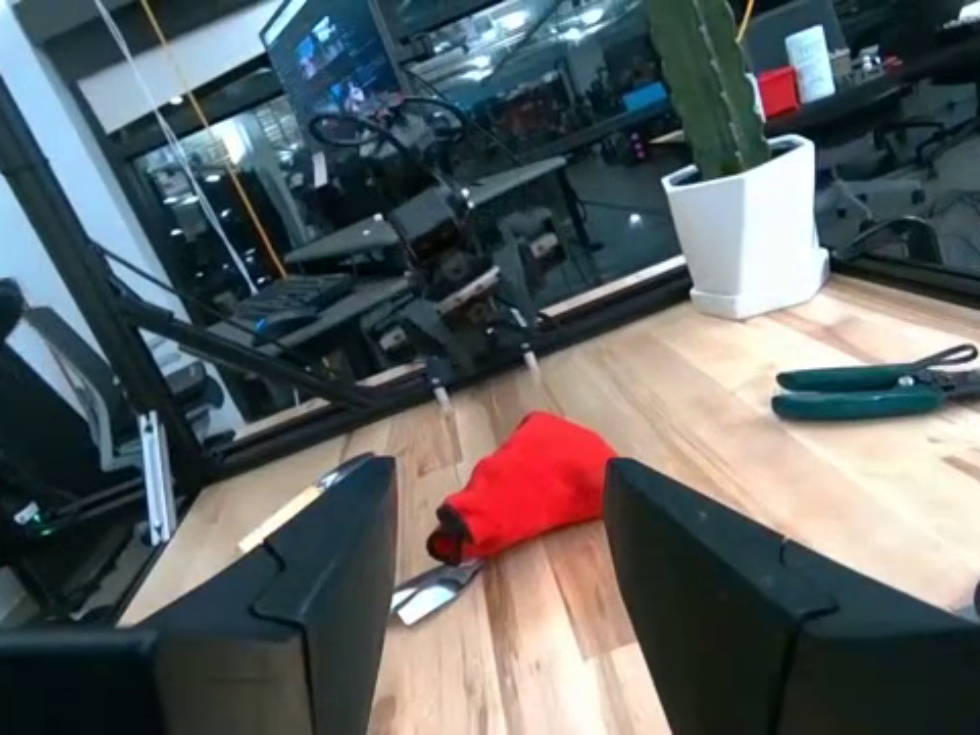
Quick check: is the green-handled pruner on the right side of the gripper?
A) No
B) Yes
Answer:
B) Yes
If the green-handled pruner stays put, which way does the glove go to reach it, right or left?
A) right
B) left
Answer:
A) right
